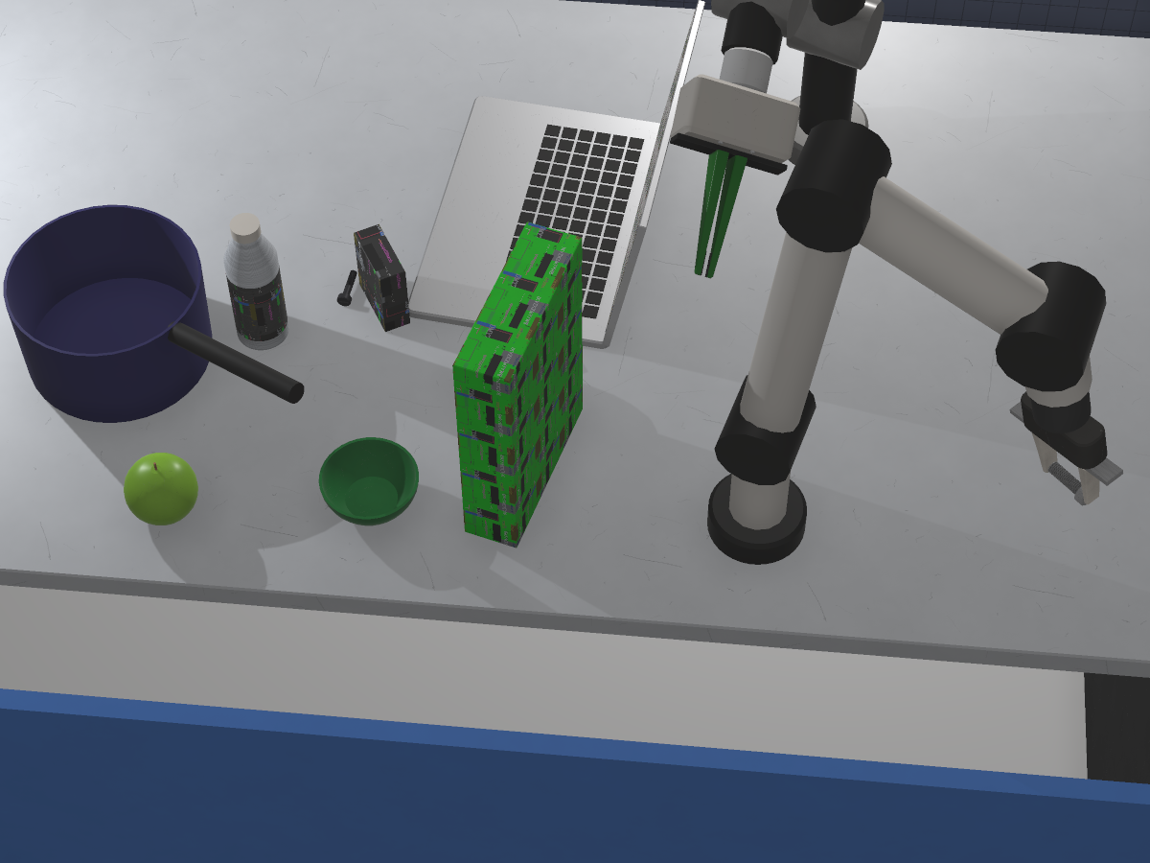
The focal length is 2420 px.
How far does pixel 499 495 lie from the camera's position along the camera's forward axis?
2.33 meters

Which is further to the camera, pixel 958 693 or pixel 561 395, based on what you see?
pixel 958 693

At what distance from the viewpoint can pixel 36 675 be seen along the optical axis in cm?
302.6

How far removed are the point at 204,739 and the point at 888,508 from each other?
2.364ft

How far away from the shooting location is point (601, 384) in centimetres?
251.4

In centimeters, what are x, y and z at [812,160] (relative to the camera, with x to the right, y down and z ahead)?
(19.2, -21.9, 195.8)

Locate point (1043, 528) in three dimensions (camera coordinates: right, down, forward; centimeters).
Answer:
(46.6, 9.7, 240.4)

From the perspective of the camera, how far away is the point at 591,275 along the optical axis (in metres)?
2.58

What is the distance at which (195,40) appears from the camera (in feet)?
9.23

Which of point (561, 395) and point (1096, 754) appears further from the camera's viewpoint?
point (1096, 754)

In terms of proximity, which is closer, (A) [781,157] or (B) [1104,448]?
(B) [1104,448]

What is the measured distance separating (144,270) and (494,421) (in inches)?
21.53

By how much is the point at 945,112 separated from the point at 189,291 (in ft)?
2.87

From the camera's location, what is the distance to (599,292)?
8.430 ft

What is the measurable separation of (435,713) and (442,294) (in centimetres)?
65.0

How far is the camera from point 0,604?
3.09m

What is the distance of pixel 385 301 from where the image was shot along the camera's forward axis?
2.52 metres
